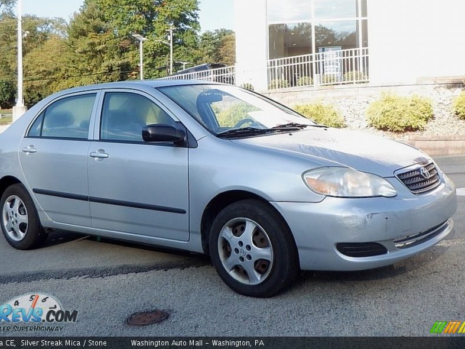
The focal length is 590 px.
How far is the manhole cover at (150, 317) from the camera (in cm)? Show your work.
Opposite edges: (125, 320), (170, 314)
Physical span ≈ 28.6 cm
Apparent span = √((170 - 125)² + (320 - 314)²) = 45 px
Depth = focal length × physical span / apparent span = 590 × 28.6 / 45 = 375.0 cm
